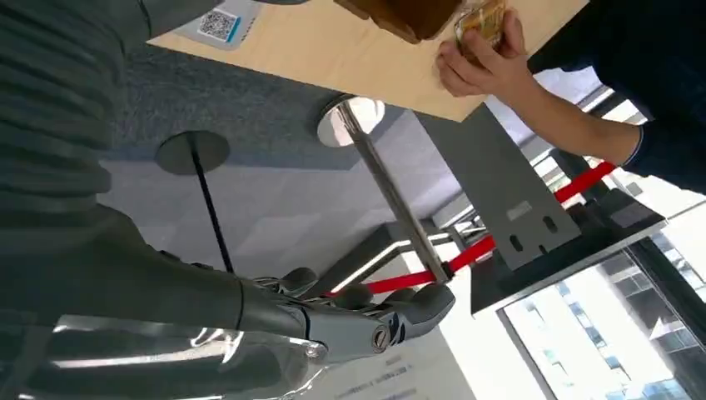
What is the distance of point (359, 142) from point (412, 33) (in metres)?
1.49

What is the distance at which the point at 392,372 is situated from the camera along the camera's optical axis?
11.153 ft

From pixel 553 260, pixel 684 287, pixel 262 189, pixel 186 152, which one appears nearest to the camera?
pixel 553 260

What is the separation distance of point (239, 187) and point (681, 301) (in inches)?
126.48

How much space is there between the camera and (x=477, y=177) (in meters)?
1.10

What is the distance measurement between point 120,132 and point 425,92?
1183mm

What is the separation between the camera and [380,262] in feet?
11.47

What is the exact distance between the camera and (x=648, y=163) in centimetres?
65.4

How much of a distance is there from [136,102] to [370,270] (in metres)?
2.76

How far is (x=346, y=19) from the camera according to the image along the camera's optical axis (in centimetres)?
34.3

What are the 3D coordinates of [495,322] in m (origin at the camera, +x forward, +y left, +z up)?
(3.621, -1.435, -1.205)

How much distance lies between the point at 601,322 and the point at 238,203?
347.2cm

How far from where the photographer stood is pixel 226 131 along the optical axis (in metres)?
1.48

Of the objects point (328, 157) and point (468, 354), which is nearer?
point (328, 157)

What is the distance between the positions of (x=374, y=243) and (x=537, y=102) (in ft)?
10.09

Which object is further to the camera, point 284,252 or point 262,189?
point 284,252

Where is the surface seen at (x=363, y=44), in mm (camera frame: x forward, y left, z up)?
(379, -10, 167)

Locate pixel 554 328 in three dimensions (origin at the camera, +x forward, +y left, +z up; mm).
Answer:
(3646, -2053, -1286)

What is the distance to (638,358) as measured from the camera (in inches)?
125.80

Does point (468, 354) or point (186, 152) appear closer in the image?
point (186, 152)

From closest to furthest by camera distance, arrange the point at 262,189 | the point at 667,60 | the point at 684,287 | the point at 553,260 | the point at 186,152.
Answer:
the point at 667,60
the point at 553,260
the point at 186,152
the point at 262,189
the point at 684,287

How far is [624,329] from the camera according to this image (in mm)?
3250

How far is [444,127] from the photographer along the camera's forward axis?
120.3cm
